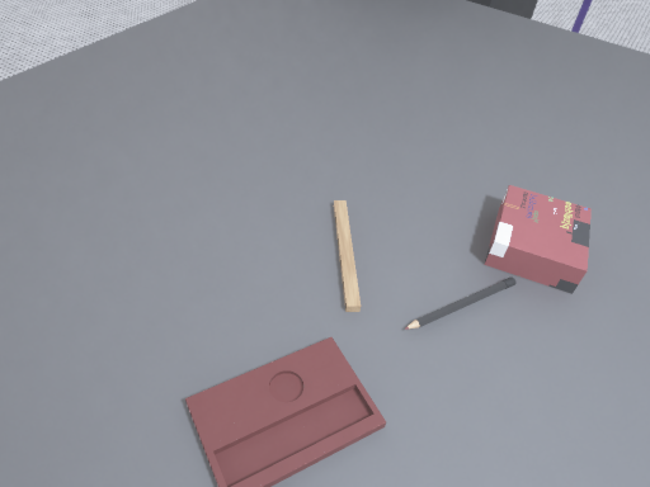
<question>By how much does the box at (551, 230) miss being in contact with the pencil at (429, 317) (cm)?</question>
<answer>About 1.1 cm.</answer>
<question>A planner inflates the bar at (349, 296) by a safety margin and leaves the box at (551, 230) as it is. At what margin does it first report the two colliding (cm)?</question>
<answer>About 13.7 cm.</answer>
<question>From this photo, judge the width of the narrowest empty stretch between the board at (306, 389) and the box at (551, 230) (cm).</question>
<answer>About 19.0 cm.</answer>
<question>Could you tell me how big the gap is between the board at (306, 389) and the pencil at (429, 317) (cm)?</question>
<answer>About 6.6 cm.</answer>
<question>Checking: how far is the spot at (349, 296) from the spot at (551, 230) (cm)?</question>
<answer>About 22.3 cm.</answer>
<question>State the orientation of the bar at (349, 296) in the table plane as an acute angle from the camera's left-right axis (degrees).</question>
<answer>About 86°.</answer>
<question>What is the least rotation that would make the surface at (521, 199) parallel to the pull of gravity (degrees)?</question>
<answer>About 90°.</answer>
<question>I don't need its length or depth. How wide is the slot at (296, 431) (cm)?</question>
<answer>About 2.9 cm.</answer>
